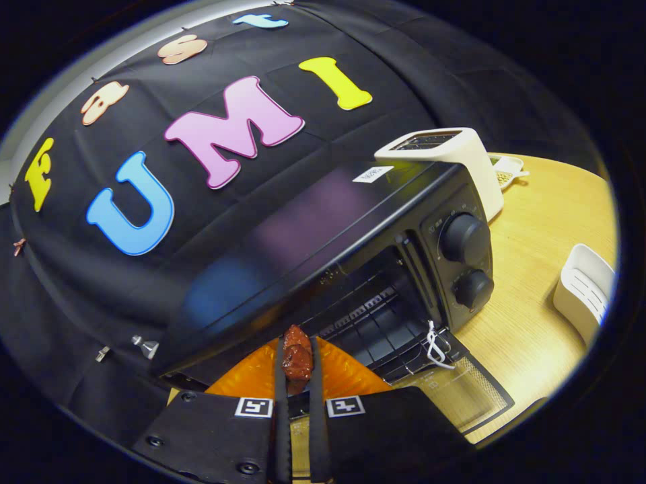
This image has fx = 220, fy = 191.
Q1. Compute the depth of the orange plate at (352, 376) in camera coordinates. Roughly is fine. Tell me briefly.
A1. Around 9 centimetres.

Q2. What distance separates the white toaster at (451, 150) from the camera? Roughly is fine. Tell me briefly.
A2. Roughly 22 centimetres from the viewpoint.

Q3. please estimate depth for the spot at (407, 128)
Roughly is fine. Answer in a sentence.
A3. It's about 68 centimetres away.

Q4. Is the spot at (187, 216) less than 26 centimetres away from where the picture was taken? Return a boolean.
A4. false

